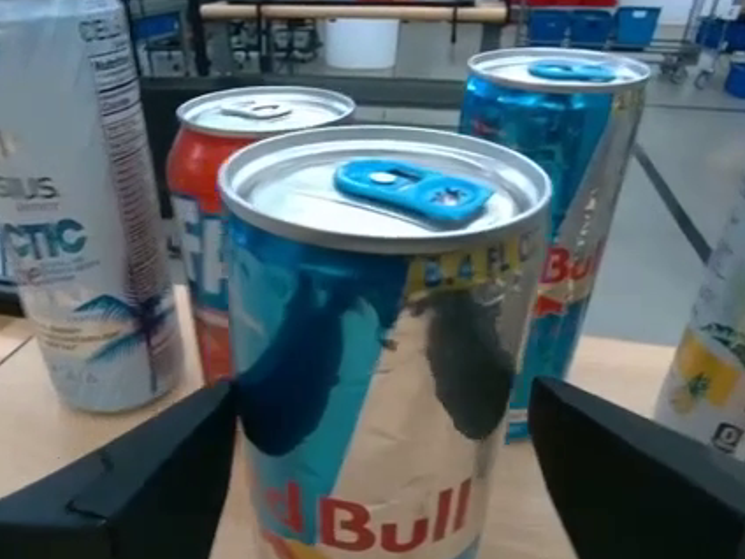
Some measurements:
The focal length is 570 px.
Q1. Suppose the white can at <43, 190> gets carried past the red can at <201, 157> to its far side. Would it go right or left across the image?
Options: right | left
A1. right

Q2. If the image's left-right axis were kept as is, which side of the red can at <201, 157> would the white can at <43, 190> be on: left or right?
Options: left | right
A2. left

